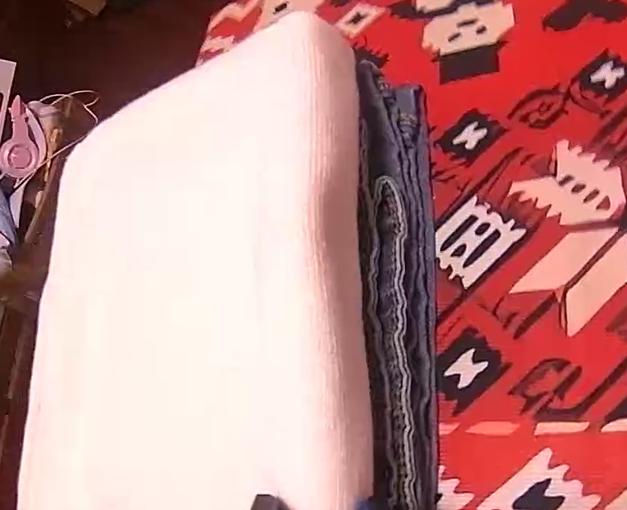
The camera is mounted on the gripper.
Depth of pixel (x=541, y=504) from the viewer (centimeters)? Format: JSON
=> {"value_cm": 18}
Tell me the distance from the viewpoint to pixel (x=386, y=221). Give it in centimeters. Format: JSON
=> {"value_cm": 24}
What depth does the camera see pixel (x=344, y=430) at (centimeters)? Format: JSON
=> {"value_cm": 15}
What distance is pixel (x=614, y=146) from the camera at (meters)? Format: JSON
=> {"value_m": 0.22}
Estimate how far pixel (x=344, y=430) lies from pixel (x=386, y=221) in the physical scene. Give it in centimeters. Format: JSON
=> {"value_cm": 11}
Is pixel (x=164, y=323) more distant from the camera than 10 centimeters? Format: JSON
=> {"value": true}
